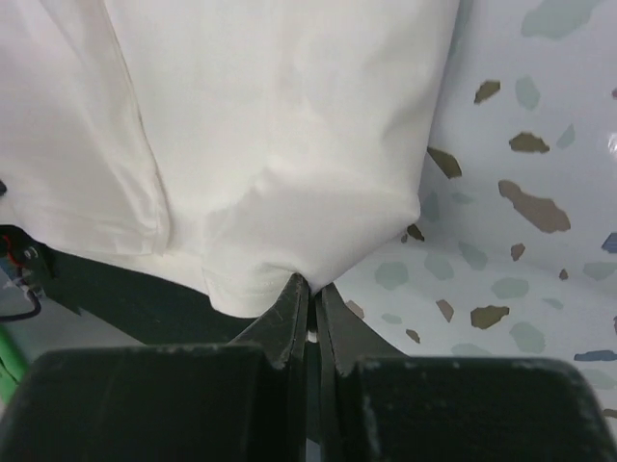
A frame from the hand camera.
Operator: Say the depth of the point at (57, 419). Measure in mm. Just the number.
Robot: 30
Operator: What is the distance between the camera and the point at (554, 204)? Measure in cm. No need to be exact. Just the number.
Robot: 14
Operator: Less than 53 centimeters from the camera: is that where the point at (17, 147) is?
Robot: yes
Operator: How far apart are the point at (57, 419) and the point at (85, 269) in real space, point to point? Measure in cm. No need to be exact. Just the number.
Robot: 40
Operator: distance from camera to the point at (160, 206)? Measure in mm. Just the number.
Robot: 247
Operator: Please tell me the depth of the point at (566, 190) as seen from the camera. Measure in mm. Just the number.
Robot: 140
